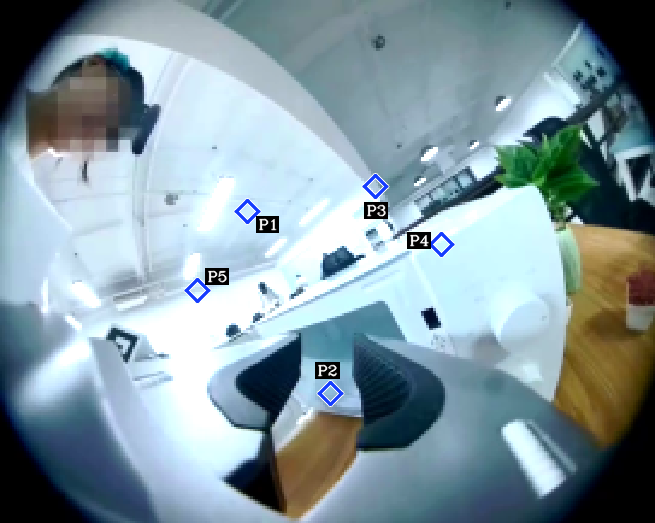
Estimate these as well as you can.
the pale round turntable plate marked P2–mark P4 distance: 1 ft
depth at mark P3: 11 ft
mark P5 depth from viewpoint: 13 ft
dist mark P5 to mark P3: 19 ft
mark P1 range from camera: 11 ft
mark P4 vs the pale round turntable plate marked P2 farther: the pale round turntable plate marked P2
